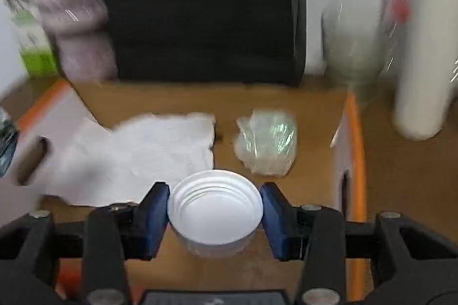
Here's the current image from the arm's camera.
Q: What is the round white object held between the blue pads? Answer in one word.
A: Lid
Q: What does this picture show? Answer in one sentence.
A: A gripper is holding a white lid above an open box that contains crumpled white material and a wad of clear plastic.
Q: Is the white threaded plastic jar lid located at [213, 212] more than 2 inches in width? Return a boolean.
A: false
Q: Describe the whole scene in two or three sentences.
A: A gripper with black arms and blue pads holds a round white lid over an open box with a brown bottom and orange edges. Inside the box are a crumpled white tissue or cloth and a crumpled piece of clear, greenish plastic. Behind the box are a dark panel, a glass-like container and a tall pale object, all blurry.
